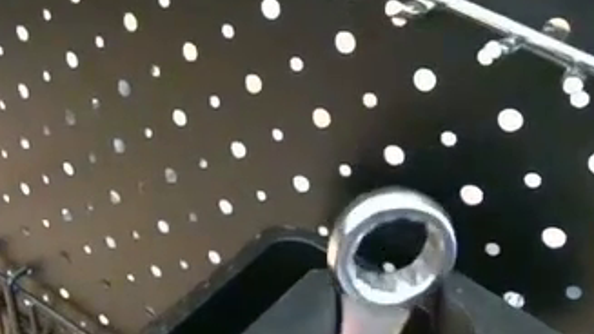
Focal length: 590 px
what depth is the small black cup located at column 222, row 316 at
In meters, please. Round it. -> about 0.16 meters
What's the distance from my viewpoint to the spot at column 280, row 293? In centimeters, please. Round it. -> about 18 centimeters
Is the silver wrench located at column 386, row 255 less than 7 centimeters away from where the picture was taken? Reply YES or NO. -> NO
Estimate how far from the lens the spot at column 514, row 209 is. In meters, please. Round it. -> about 0.16 meters
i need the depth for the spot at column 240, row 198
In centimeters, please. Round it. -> about 22 centimeters
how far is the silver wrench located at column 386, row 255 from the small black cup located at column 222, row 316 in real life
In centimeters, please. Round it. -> about 7 centimeters
